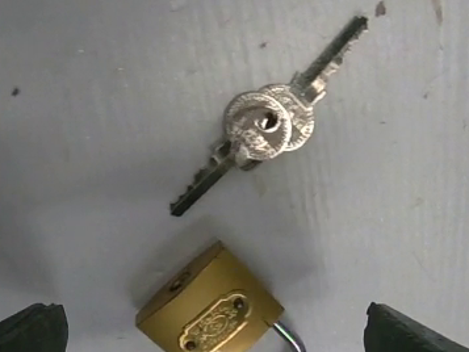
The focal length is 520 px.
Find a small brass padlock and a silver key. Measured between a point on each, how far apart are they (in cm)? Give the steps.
Small brass padlock: pixel (213, 311), depth: about 15.7 cm
Silver key: pixel (268, 122), depth: about 14.8 cm
Difference in the image plane: about 5.8 cm
Depth difference = 15.7 - 14.8 = 0.9 cm
Total distance = sqrt(difference in the image plane^2 + depth difference^2) = sqrt(5.8^2 + 0.9^2) = 5.9 cm
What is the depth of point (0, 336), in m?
0.112
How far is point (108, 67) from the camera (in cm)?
13.8
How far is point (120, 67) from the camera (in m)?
0.139
